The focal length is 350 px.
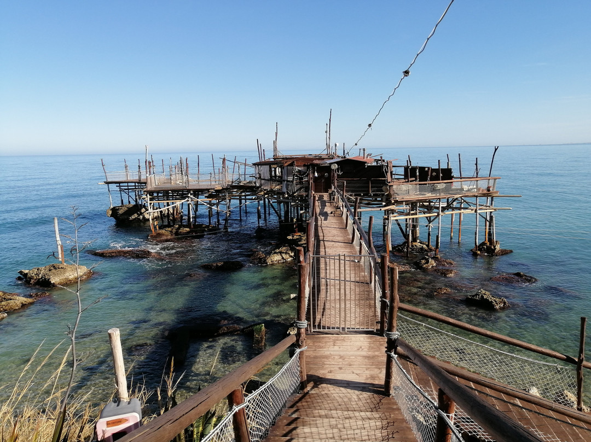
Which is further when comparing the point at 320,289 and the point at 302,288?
the point at 320,289

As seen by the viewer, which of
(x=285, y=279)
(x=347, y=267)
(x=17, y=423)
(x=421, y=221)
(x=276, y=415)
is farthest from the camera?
(x=421, y=221)

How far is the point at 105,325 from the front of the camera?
1516 centimetres

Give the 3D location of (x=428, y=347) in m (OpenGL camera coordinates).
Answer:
(4.82, -4.59, -12.64)

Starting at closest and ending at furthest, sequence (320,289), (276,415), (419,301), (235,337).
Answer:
1. (276,415)
2. (320,289)
3. (235,337)
4. (419,301)

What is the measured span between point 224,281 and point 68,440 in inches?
621

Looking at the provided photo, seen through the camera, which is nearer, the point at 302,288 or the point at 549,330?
the point at 302,288

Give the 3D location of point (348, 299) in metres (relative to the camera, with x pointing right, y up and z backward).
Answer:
(1.24, -1.84, -8.20)

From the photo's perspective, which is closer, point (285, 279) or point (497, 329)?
point (497, 329)

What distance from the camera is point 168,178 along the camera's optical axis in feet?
115

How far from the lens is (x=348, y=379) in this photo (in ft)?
17.8

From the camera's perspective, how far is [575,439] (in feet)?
18.8

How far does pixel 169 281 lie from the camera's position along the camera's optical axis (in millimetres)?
20234

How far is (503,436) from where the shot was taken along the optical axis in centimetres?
190

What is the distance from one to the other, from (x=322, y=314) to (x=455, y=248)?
73.9ft

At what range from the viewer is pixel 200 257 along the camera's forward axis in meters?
24.8

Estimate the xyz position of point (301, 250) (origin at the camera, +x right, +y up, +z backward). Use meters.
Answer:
(0.09, -0.47, -5.54)

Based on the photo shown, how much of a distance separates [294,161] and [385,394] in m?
22.9

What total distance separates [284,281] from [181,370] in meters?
8.76

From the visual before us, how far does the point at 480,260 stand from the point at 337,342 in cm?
2066

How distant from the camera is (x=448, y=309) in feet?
52.6

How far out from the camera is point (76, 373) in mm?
11633

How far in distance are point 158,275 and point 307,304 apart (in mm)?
15788
